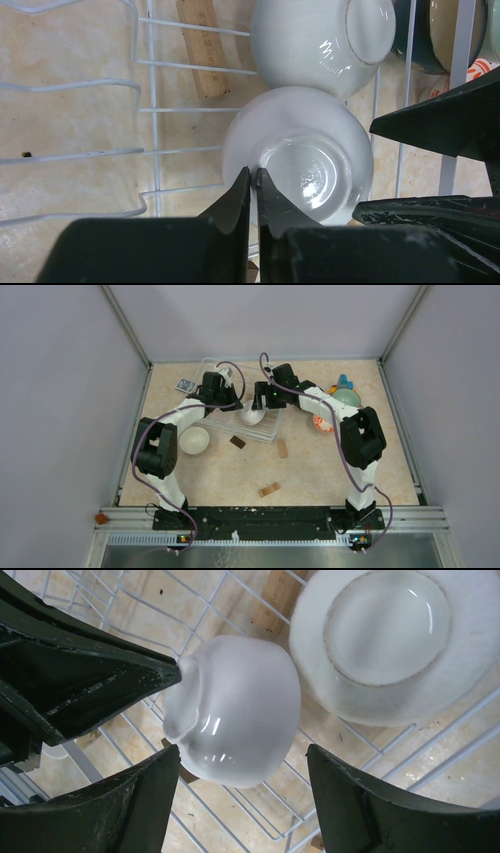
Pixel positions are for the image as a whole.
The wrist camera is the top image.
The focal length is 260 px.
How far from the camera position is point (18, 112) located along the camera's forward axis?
160mm

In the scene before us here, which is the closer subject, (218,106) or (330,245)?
(330,245)

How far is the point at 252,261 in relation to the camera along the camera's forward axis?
4.06 inches

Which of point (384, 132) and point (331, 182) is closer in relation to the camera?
point (331, 182)

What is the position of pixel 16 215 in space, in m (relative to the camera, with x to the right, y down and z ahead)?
(-0.156, 0.049, 0.166)

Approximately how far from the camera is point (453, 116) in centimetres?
16.4

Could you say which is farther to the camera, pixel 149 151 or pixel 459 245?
pixel 149 151

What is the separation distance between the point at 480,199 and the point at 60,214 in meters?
0.240

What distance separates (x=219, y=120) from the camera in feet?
0.737

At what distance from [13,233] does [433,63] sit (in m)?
0.387

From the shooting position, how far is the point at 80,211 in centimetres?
18.2

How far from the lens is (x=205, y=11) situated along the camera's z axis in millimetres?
194

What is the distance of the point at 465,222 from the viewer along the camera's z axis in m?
0.106

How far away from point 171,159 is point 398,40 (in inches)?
10.72

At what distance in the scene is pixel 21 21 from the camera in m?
0.156

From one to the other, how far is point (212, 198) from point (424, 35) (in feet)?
0.853

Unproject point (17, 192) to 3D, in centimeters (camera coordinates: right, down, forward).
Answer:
(-15.5, 3.3, 16.4)

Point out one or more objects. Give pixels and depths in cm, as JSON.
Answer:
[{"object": "rack", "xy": [153, 88], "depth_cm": 19.5}]
